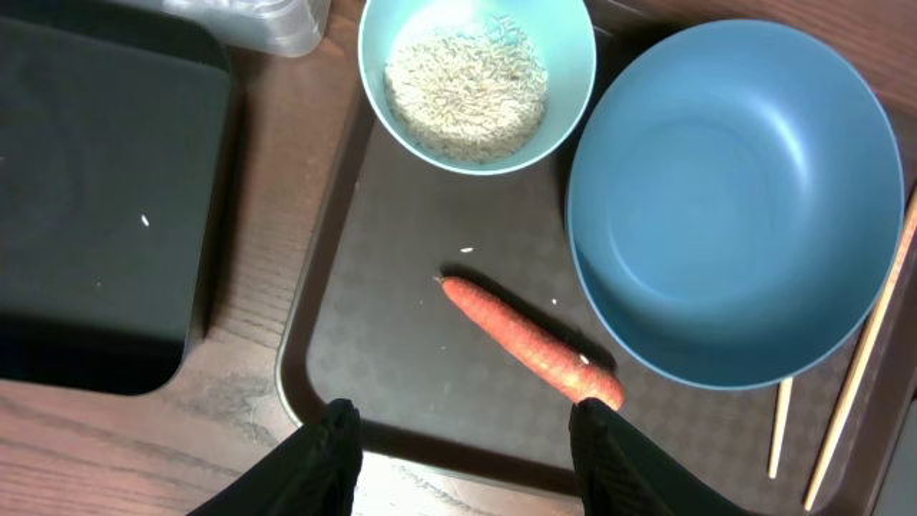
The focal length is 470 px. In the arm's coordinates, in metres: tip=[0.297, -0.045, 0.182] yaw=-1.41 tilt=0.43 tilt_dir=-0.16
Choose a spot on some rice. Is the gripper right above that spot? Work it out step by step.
Rice: pixel (466, 76)
Where the gripper would land: (415, 298)
Offset right in the picture ≈ 0.026 m
Offset up in the picture ≈ 0.127 m
Picture right, in the arm's axes = (cos(yaw), sin(yaw)) = (cos(-1.41), sin(-1.41)) = (0.160, -0.987)
Picture up, in the arm's axes = (-sin(yaw), cos(yaw)) = (0.987, 0.160)
Move = offset right × picture right + offset up × picture up = 0.026 × (0.160, -0.987) + 0.127 × (0.987, 0.160) = (0.130, -0.005) m
Goal = tip + move = (0.297, -0.045) + (0.130, -0.005) = (0.427, -0.050) m
Length of the move = √(0.130² + (-0.005)²) = 0.130 m
Lined up (within 0.02 m)? 0.130 ≥ 0.02, so no
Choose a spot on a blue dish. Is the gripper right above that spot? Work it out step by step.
Blue dish: pixel (737, 192)
Where the gripper would land: (415, 298)
Offset right in the picture ≈ 0.206 m
Offset up in the picture ≈ 0.068 m
Picture right, in the arm's axes = (cos(yaw), sin(yaw)) = (cos(-1.41), sin(-1.41)) = (0.160, -0.987)
Picture up, in the arm's axes = (-sin(yaw), cos(yaw)) = (0.987, 0.160)
Move = offset right × picture right + offset up × picture up = 0.206 × (0.160, -0.987) + 0.068 × (0.987, 0.160) = (0.100, -0.192) m
Goal = tip + move = (0.297, -0.045) + (0.100, -0.192) = (0.397, -0.237) m
Length of the move = √(0.100² + (-0.192)²) = 0.216 m
Lined up (within 0.02 m)? 0.216 ≥ 0.02, so no
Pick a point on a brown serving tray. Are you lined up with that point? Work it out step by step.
Brown serving tray: pixel (383, 349)
Where the gripper would land: (415, 298)
Offset right in the picture ≈ -0.019 m
Offset up in the picture ≈ -0.031 m
Picture right, in the arm's axes = (cos(yaw), sin(yaw)) = (cos(-1.41), sin(-1.41)) = (0.160, -0.987)
Picture up, in the arm's axes = (-sin(yaw), cos(yaw)) = (0.987, 0.160)
Move = offset right × picture right + offset up × picture up = -0.019 × (0.160, -0.987) + (-0.031) × (0.987, 0.160) = (-0.034, 0.014) m
Goal = tip + move = (0.297, -0.045) + (-0.034, 0.014) = (0.263, -0.031) m
Length of the move = √((-0.034)² + 0.014²) = 0.037 m
Lined up (within 0.02 m)? 0.037 ≥ 0.02, so no
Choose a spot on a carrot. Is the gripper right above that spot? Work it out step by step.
Carrot: pixel (575, 377)
Where the gripper would land: (415, 298)
Offset right in the picture ≈ 0.090 m
Offset up in the picture ≈ -0.043 m
Picture right, in the arm's axes = (cos(yaw), sin(yaw)) = (cos(-1.41), sin(-1.41)) = (0.160, -0.987)
Picture up, in the arm's axes = (-sin(yaw), cos(yaw)) = (0.987, 0.160)
Move = offset right × picture right + offset up × picture up = 0.090 × (0.160, -0.987) + (-0.043) × (0.987, 0.160) = (-0.028, -0.096) m
Goal = tip + move = (0.297, -0.045) + (-0.028, -0.096) = (0.269, -0.141) m
Length of the move = √((-0.028)² + (-0.096)²) = 0.100 m
Lined up (within 0.02 m)? 0.100 ≥ 0.02, so no
